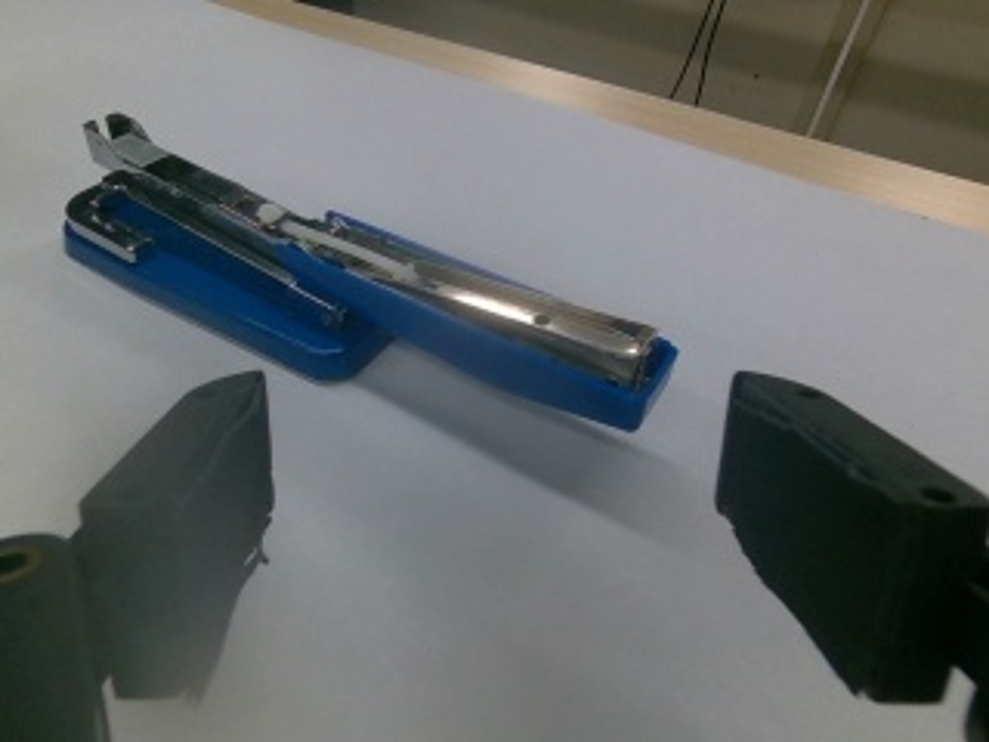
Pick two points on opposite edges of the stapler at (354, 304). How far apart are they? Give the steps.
Physical size ≈ 4.5 cm
Opposite edges: (325, 377), (383, 234)
Apparent size = √((383 − 325)² + (377 − 234)²) = 154 px
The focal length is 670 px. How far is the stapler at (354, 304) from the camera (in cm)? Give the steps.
Distance from the camera = focal length × physical size / apparent size = 670 × 4.5 / 154 = 19.6 cm
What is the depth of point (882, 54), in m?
1.151
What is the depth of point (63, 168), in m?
0.290
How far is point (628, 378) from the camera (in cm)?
15.2
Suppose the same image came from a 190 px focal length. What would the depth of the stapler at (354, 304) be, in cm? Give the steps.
Distance from the camera = focal length × physical size / apparent size = 190 × 4.5 / 154 = 5.6 cm
